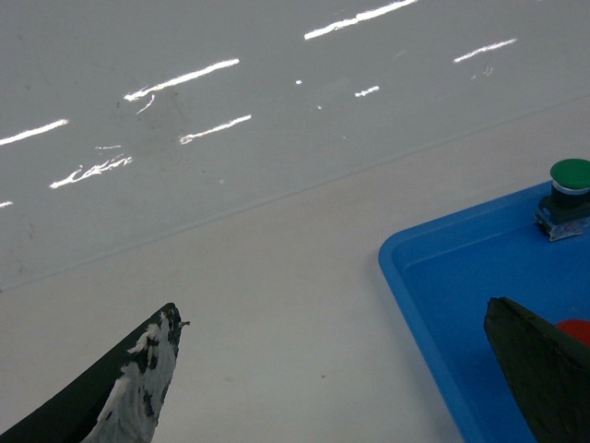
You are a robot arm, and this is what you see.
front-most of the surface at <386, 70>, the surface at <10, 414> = surface at <10, 414>
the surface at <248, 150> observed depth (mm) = 514
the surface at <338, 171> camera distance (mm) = 534
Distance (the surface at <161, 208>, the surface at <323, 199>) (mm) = 231
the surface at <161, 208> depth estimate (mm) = 531
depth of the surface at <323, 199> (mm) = 506
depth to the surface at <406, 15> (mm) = 471
